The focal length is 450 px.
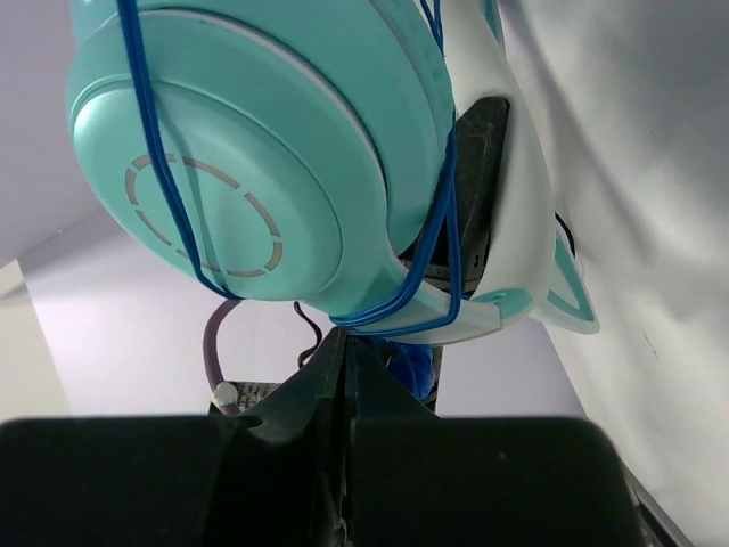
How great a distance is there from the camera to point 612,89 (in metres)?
0.137

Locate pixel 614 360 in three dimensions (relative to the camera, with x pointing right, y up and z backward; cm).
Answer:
(16.8, -5.7, -30.3)

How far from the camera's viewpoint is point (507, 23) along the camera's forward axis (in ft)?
0.668

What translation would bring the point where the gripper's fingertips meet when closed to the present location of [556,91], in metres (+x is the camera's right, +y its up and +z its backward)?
(0.083, 0.095, -0.035)

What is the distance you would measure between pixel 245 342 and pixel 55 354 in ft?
1.514

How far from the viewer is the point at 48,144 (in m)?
0.671

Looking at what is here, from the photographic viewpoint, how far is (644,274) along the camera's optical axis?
0.181 meters

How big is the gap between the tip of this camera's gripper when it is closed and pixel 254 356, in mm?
720

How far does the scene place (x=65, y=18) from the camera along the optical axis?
49.6 cm

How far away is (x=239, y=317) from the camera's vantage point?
84.1cm

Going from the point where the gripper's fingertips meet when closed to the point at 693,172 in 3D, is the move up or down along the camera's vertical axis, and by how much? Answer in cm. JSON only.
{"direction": "up", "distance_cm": 4.6}

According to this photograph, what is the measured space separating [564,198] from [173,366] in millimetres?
814

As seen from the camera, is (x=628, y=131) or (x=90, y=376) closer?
(x=628, y=131)

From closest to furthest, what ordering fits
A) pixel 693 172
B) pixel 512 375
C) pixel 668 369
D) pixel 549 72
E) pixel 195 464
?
pixel 195 464 → pixel 693 172 → pixel 549 72 → pixel 668 369 → pixel 512 375

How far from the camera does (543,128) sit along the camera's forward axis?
224 mm

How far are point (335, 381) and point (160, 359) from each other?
2.901ft

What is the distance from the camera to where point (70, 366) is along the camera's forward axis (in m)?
0.942

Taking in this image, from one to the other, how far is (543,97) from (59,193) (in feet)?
2.904

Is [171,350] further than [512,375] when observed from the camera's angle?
Yes

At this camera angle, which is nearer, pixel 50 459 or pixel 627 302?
pixel 50 459

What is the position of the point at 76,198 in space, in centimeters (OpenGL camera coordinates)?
(-55.5, 14.9, -85.2)

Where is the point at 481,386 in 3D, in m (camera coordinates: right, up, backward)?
(0.186, -0.179, -0.730)

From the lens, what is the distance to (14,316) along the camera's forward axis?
1006mm

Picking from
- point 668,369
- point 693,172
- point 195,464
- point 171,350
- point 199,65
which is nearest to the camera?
point 195,464

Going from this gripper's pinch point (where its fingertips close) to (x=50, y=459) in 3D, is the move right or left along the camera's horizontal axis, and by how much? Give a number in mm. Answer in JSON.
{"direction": "left", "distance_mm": 17}

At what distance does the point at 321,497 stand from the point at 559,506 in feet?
0.131

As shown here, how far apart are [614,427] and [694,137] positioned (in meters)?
0.393
